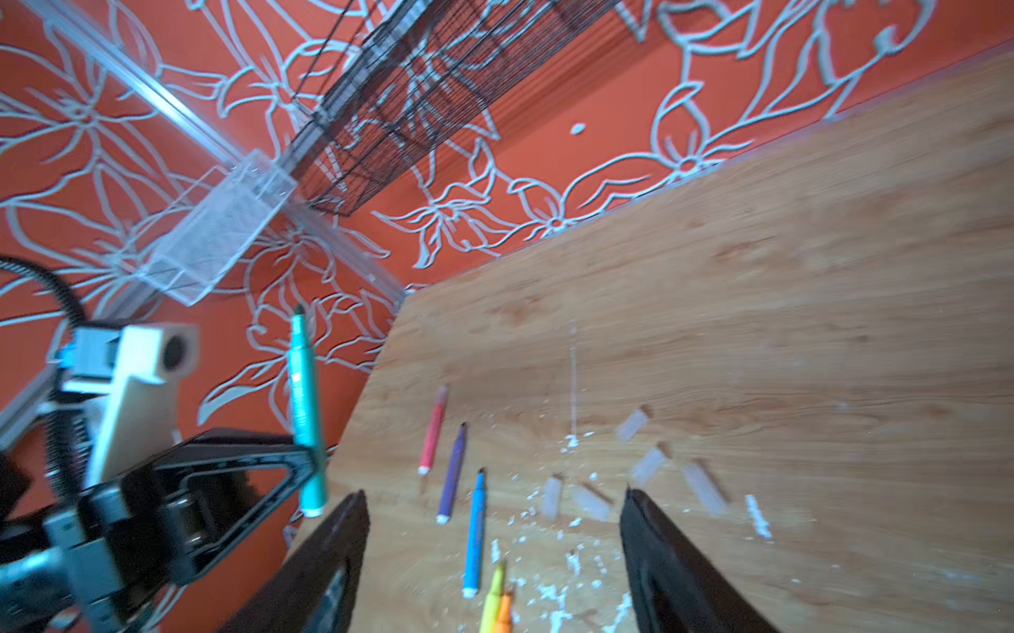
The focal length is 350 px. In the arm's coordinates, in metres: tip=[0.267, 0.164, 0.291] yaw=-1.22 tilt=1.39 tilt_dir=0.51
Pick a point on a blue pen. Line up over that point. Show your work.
Blue pen: pixel (473, 563)
Going straight down, the gripper lands: below the picture
Gap right in the picture ≈ -0.241 m
Gap up in the picture ≈ 0.084 m
Picture right, in the arm's axes = (cos(yaw), sin(yaw)) = (cos(-1.22), sin(-1.22)) = (0.344, -0.939)
Picture up, in the arm's axes = (-sin(yaw), cos(yaw)) = (0.939, 0.344)
Move = gap right × picture right + gap up × picture up = -0.241 × (0.344, -0.939) + 0.084 × (0.939, 0.344) = (-0.004, 0.255) m
Target = tip + move = (0.267, 0.164) + (-0.004, 0.255) = (0.263, 0.419) m
Length of the move = √((-0.004)² + 0.255²) = 0.255 m
Already lined up (within 0.02 m)? 0.255 ≥ 0.02, so no
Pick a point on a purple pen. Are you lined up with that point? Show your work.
Purple pen: pixel (459, 442)
Going straight down, the gripper lands: below the picture
Gap right in the picture ≈ -0.271 m
Gap up in the picture ≈ 0.228 m
Picture right, in the arm's axes = (cos(yaw), sin(yaw)) = (cos(-1.22), sin(-1.22)) = (0.344, -0.939)
Picture up, in the arm's axes = (-sin(yaw), cos(yaw)) = (0.939, 0.344)
Move = gap right × picture right + gap up × picture up = -0.271 × (0.344, -0.939) + 0.228 × (0.939, 0.344) = (0.121, 0.333) m
Target = tip + move = (0.267, 0.164) + (0.121, 0.333) = (0.388, 0.497) m
Length of the move = √(0.121² + 0.333²) = 0.354 m
Lined up (within 0.02 m)? 0.354 ≥ 0.02, so no
